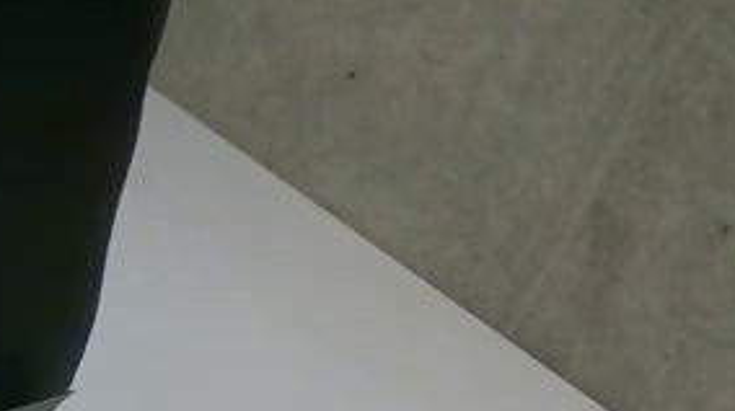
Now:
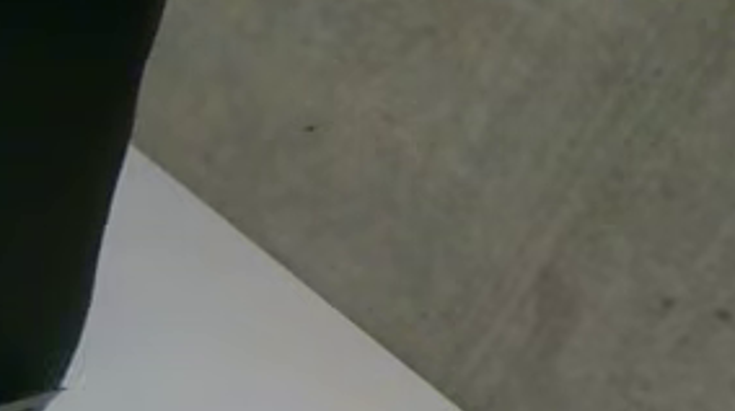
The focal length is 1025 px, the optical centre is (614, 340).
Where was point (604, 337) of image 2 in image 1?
[661, 267]
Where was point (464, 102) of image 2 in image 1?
[506, 37]
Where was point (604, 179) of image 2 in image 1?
[653, 106]
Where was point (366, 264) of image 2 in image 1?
[416, 209]
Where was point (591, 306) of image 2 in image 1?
[646, 236]
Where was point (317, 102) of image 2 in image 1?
[357, 47]
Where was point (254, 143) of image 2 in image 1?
[297, 94]
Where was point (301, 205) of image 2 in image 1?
[348, 153]
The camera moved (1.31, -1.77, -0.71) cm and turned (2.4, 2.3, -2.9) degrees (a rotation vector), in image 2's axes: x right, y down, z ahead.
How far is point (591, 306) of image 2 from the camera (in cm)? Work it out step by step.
In image 1: (646, 236)
Lens distortion: small
Corrected for the turn = (646, 236) rotated by (-2.4, -2.3, 2.9) degrees = (609, 280)
Shift in y = 280 - 306 = -26 px
Pixels from centre = 280 - 340 = -60 px
Depth = (focal length * move down - pixels from centre * move ahead) / shift = (1025 * (-1.77) - (-60) * (-0.71)) / (-26) = (-1814.25 - 42.6) / (-26) = -1856.85 / (-26) = 71.4 cm
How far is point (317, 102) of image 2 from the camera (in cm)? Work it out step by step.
In image 1: (357, 47)
Lens distortion: small
Corrected for the turn = (357, 47) rotated by (-2.4, -2.3, 2.9) degrees = (330, 76)
Shift in y = 76 - 102 = -26 px
Pixels from centre = 76 - 340 = -264 px
Depth = (focal length * move down - pixels from centre * move ahead) / shift = (1025 * (-1.77) - (-264) * (-0.71)) / (-26) = (-1814.25 - 187.44) / (-26) = -2001.69 / (-26) = 77.0 cm
